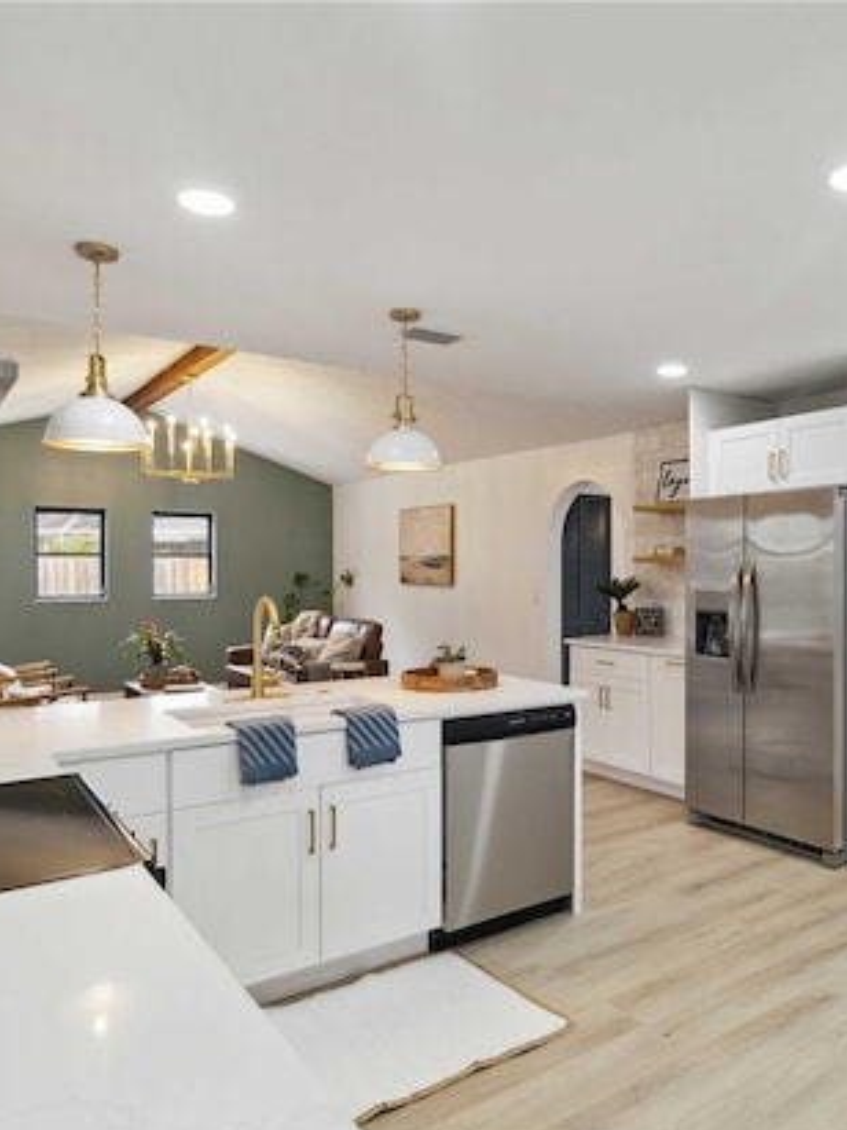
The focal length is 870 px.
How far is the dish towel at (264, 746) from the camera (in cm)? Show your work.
Edge pixels: (261, 717), (272, 783)
Real size ≈ 20.6 cm
Size in pixels = √((272 - 261)² + (783 - 717)²) = 67 px
Depth = focal length × real size / size in pixels = 870 × 20.6 / 67 = 267.5 cm
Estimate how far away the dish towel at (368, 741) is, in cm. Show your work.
Edge pixels: (365, 705), (377, 766)
Real size ≈ 20.6 cm
Size in pixels = √((377 - 365)² + (766 - 705)²) = 62 px
Depth = focal length × real size / size in pixels = 870 × 20.6 / 62 = 289.1 cm
